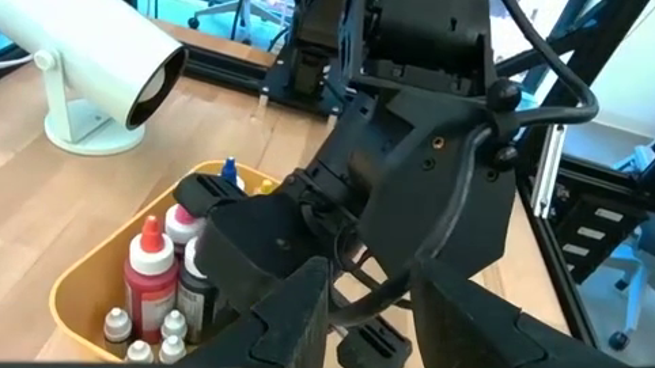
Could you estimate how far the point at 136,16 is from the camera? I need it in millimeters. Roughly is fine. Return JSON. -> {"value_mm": 443}
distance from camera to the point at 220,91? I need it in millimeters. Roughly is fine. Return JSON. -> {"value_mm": 666}
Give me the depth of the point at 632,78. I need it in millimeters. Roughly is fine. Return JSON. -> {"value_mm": 2964}
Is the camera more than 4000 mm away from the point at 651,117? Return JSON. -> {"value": false}
